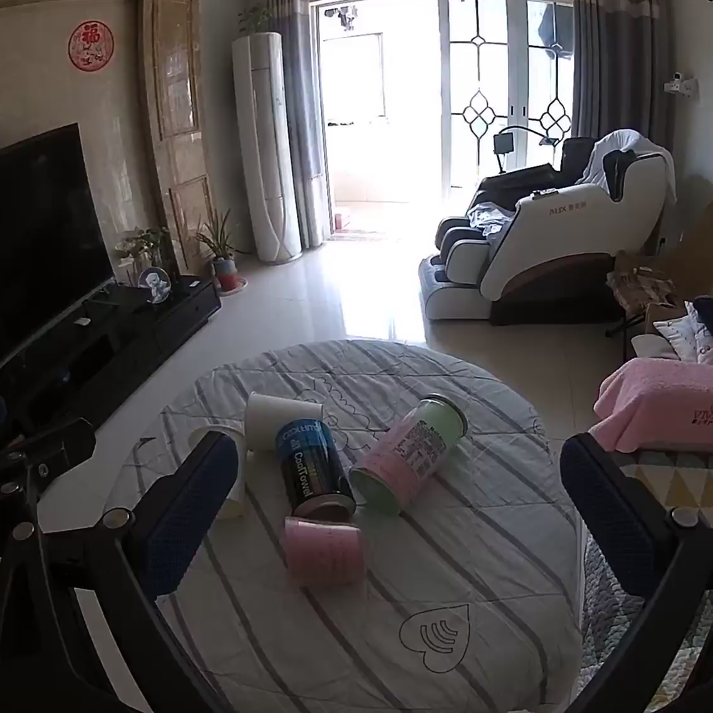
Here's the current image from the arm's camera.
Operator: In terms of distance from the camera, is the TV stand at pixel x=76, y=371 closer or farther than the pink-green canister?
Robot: farther
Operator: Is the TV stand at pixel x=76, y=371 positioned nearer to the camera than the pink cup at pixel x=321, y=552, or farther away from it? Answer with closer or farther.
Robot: farther
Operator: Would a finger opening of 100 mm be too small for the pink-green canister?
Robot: no
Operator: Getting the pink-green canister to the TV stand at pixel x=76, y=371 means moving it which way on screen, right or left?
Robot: left
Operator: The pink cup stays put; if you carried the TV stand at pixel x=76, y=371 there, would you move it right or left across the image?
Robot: right
